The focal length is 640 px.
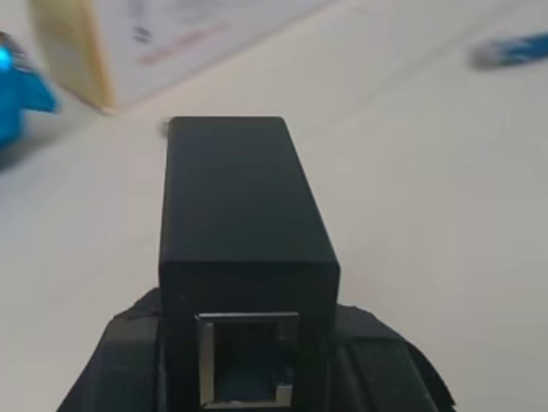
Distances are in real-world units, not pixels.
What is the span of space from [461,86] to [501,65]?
0.087 feet

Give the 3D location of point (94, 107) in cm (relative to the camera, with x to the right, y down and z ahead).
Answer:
(-9.3, -5.1, 32.6)

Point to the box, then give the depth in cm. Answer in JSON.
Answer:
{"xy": [244, 218], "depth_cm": 7.9}

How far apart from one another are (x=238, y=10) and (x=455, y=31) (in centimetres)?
11.1

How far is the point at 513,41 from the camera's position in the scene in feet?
1.05

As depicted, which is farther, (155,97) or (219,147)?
(155,97)

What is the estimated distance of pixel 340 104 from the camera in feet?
0.99

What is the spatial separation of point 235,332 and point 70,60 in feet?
0.93

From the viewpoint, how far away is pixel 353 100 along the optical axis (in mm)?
302

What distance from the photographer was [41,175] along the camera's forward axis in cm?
28.1

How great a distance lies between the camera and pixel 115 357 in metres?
0.07

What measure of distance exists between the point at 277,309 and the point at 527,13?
32.9cm

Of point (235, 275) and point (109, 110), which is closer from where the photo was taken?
point (235, 275)

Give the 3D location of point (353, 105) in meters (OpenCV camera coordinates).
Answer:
(0.034, -0.044, 0.298)

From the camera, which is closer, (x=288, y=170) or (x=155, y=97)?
(x=288, y=170)

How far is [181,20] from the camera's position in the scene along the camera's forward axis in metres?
0.33

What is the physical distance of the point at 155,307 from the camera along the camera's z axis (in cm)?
8.2

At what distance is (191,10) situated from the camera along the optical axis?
12.94 inches
